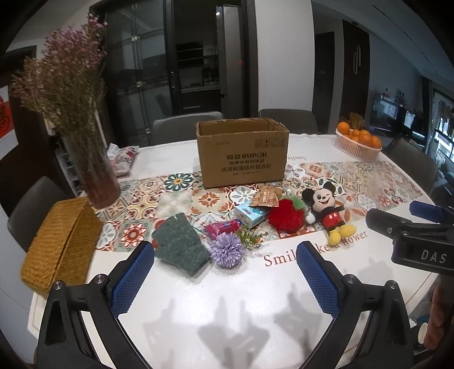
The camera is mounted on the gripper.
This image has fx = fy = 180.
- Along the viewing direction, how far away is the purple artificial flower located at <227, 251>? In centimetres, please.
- ~27.0 centimetres
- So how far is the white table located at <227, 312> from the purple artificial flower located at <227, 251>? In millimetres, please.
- ~103 millimetres
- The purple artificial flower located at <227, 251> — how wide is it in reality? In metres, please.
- ~0.057 metres
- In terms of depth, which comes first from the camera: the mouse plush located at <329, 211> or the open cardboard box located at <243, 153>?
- The mouse plush
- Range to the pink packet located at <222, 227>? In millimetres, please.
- ~330 millimetres
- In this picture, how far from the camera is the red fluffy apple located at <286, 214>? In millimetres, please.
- ~325 millimetres
